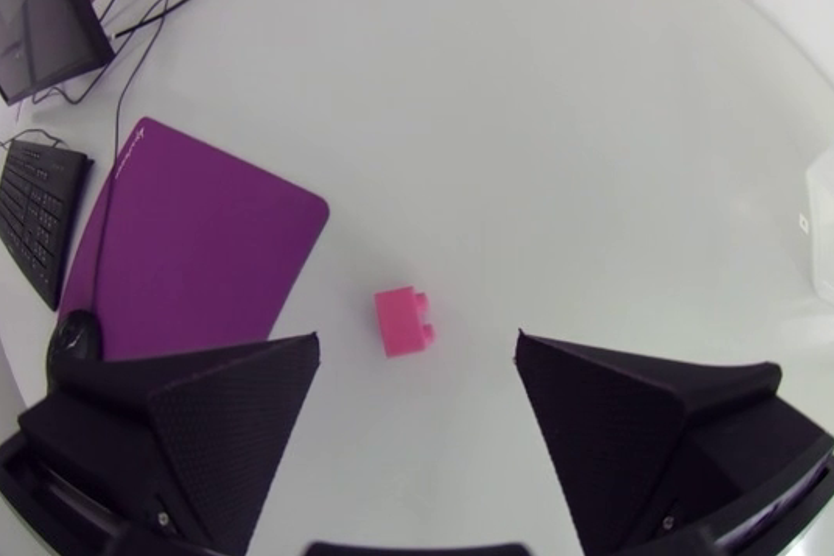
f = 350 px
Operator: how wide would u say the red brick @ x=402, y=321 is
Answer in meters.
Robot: approximately 0.023 m
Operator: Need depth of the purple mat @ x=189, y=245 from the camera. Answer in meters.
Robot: approximately 0.218 m
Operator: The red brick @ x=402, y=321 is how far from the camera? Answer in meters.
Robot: approximately 0.165 m
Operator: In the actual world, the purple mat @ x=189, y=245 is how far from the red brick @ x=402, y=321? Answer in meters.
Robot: approximately 0.170 m
